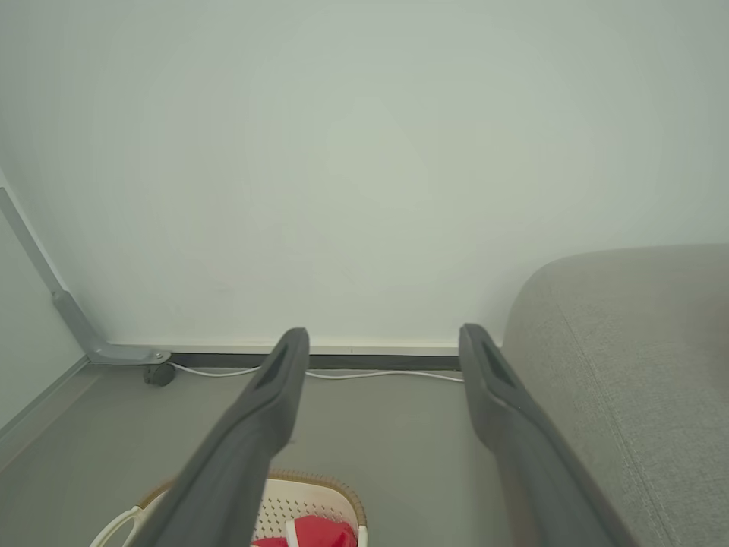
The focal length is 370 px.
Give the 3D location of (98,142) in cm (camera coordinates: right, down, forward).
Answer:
(-48.4, -23.8, 70.4)

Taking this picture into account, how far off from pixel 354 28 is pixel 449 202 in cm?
29.3

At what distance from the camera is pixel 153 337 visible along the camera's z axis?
0.94 metres

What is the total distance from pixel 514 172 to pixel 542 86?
4.89 inches

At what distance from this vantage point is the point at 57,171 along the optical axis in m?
0.74

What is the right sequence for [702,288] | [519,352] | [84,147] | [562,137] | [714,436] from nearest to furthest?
[714,436], [702,288], [519,352], [562,137], [84,147]

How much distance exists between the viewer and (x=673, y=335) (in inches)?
12.16

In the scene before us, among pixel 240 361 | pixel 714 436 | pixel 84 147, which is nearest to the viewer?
pixel 714 436

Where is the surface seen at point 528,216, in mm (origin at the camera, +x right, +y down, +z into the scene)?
(281, -98, 643)

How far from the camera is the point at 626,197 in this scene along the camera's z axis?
598 mm

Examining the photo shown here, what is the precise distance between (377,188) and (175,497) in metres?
0.63

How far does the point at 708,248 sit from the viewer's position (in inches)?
17.54

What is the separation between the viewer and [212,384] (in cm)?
88.0

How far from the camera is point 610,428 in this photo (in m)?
0.27

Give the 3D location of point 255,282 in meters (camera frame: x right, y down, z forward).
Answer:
(-0.232, 0.020, 0.804)

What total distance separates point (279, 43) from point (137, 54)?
0.24m

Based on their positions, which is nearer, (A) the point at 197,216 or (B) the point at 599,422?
(B) the point at 599,422

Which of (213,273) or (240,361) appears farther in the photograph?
(240,361)

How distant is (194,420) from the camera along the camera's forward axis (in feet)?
2.56

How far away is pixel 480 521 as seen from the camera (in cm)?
52.1

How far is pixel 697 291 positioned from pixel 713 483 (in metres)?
0.22

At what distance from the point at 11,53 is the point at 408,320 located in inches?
33.34

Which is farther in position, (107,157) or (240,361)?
(240,361)
